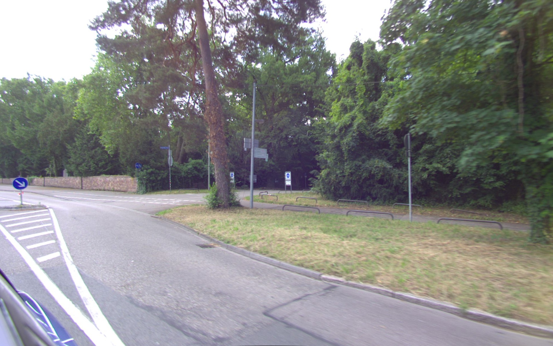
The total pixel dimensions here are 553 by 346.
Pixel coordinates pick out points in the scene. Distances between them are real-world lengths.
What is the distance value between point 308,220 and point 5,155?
72.4 meters

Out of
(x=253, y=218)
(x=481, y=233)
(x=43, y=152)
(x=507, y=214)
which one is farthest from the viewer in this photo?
(x=43, y=152)

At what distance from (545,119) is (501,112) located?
128 centimetres

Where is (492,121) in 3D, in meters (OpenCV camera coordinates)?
(4.23, -0.95, 5.52)

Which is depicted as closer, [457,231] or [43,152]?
[457,231]

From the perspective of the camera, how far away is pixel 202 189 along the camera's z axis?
31.2 m

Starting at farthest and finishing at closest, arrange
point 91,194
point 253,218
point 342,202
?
point 91,194 → point 342,202 → point 253,218

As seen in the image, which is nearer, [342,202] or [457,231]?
[457,231]

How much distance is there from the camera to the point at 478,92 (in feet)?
22.5

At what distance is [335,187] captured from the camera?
1939 cm

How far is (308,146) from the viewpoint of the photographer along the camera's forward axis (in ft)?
123

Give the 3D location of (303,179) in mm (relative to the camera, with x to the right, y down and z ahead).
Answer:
(4874, 1078, 44371)

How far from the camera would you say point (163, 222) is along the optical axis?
11815 millimetres

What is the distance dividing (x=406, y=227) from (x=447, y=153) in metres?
7.55

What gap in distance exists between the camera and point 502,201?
1583 centimetres

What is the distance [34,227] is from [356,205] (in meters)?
15.2

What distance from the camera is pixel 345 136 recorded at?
19.0 meters

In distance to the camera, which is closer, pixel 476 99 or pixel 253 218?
pixel 476 99

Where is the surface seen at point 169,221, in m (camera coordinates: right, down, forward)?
(-4.15, 1.95, 11.61)

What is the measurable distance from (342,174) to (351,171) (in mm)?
792

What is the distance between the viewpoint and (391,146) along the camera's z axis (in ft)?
57.7

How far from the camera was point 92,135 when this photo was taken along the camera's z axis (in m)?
37.0

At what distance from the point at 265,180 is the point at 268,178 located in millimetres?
454
